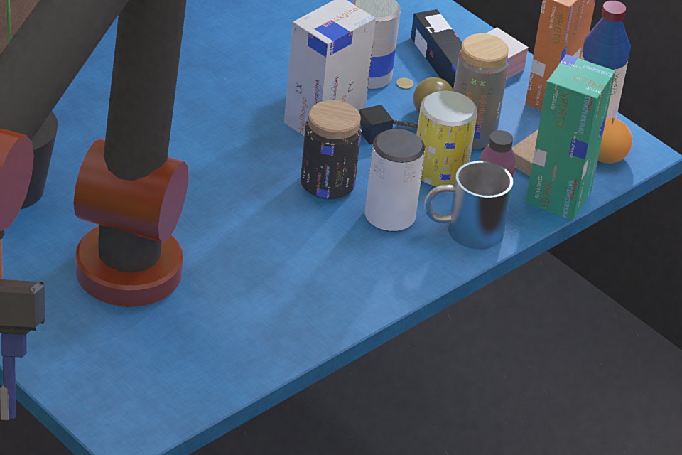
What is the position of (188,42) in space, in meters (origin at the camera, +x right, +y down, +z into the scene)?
(-0.214, -0.260, 3.201)

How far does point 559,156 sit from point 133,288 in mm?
581

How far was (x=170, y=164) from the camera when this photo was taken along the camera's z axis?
2.701 meters

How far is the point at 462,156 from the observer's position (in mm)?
2971

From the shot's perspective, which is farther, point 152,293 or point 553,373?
point 553,373

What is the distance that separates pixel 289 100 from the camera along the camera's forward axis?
3.048 metres

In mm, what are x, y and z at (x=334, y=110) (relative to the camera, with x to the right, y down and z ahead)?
(-9, -150, 2919)

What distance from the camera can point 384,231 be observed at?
292.4cm

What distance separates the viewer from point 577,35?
10.172 ft

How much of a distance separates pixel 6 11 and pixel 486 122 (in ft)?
2.188

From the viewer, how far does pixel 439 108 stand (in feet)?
9.678

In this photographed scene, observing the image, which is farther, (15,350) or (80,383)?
(80,383)

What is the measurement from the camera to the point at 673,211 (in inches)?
141.34

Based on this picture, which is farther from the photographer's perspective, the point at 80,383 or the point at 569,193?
the point at 569,193

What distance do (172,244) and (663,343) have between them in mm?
1174

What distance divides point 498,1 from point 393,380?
64.4 centimetres

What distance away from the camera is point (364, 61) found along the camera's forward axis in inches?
119.17

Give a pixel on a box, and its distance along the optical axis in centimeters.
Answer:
[570, 136], 289.6 centimeters
